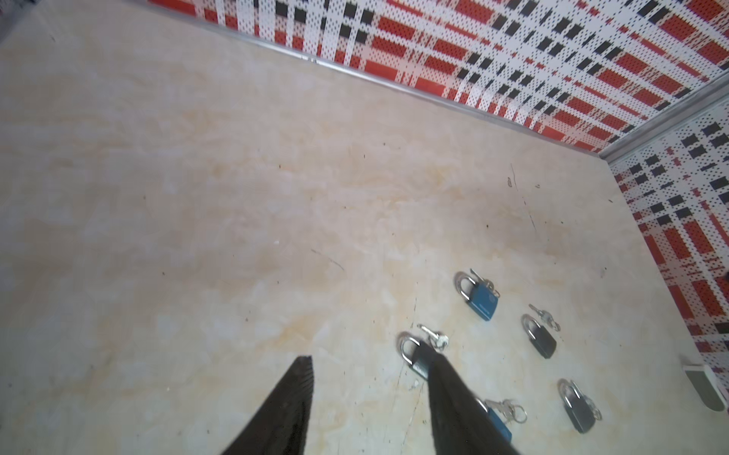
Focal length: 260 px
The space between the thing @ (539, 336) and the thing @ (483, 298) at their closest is 0.049 m.
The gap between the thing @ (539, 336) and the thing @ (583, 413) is 0.035 m.
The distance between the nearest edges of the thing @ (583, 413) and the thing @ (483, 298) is 0.133 m.
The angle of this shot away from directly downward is 31°.
